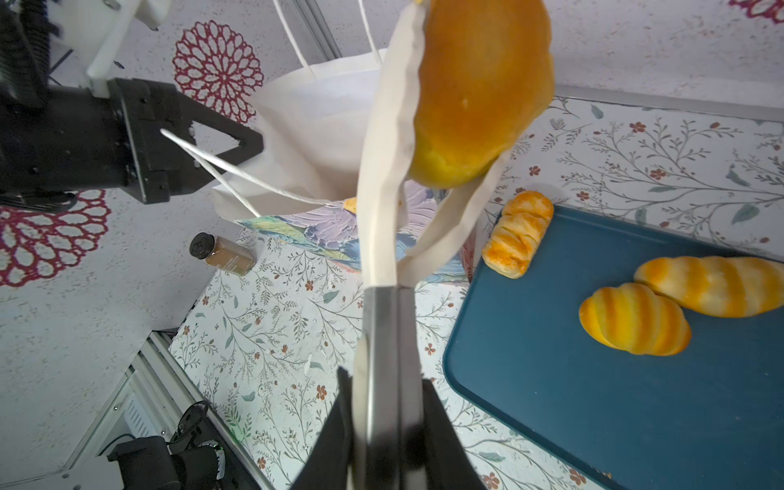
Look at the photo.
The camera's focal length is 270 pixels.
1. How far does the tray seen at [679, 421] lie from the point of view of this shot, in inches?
The depth is 10.7 inches.
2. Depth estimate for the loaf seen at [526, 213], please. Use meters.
Its depth is about 0.359 meters.
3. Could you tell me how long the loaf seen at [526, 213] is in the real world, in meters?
Roughly 0.112 meters.
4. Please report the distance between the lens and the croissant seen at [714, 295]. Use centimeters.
The depth is 27.4 centimeters.
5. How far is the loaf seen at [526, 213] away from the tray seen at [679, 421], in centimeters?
About 24.5 centimeters, straight-line.
